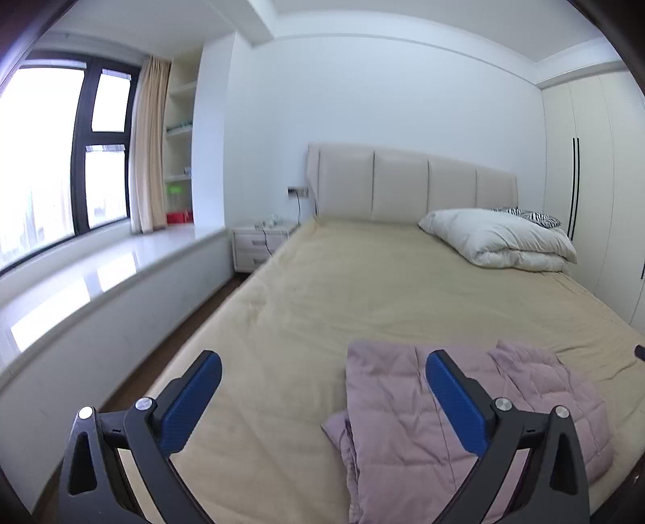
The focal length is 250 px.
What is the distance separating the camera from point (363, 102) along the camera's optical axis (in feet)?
5.279

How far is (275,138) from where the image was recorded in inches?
71.70

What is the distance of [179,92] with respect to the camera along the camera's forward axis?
1.467 meters

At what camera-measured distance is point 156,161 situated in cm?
162.0

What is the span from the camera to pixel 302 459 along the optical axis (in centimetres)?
24.5

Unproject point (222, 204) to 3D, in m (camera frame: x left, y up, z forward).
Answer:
(0.797, 0.598, 1.776)

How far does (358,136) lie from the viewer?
173.2 centimetres

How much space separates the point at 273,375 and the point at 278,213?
1857 mm

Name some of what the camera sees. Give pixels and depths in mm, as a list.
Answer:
- zebra-print pillow [532,216]: 1121 mm
- headboard [411,181]: 1669 mm
- bed [323,290]: 720 mm

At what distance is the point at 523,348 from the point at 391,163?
1.675m

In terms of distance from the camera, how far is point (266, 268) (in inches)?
34.83

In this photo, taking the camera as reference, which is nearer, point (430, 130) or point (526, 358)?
point (526, 358)

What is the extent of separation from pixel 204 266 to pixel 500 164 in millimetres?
2525

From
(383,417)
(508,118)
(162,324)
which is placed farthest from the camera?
(508,118)

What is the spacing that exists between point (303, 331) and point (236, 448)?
303mm

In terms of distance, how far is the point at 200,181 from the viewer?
1.732 metres

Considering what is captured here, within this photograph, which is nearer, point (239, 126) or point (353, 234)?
point (353, 234)

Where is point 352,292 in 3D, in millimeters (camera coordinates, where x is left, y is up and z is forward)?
(-86, -35, 722)
